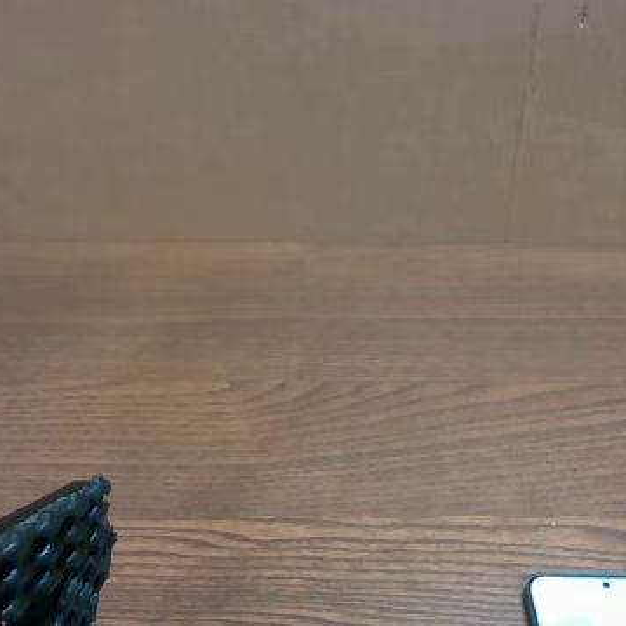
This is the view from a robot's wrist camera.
- TCP lateral offset to the phone (cm): right 8.9
- Aim at the phone image vertical direction: down
- remaining stroke from the fingertips to the phone (cm): 10.2
